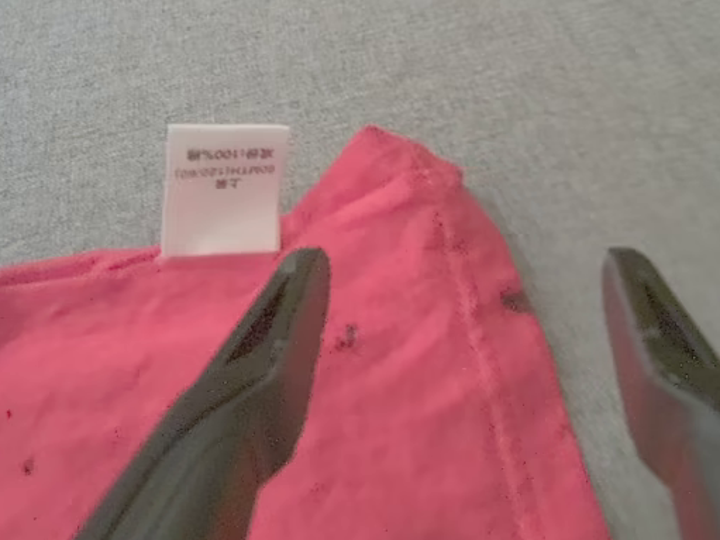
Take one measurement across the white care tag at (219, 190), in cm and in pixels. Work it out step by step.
Actual size ≈ 2.9 cm
Edges: (164, 190), (280, 191)
Size in the image = √((280 − 164)² + (191 − 190)²) = 116 px
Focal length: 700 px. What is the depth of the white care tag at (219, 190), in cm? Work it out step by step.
Depth = focal length × actual size / size in the image = 700 × 2.9 / 116 = 17.5 cm
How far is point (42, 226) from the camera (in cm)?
18.6
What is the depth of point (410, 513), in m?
0.14
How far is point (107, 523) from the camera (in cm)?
6.5
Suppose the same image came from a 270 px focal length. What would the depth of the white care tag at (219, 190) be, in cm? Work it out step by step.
Depth = focal length × actual size / size in the image = 270 × 2.9 / 116 = 6.8 cm
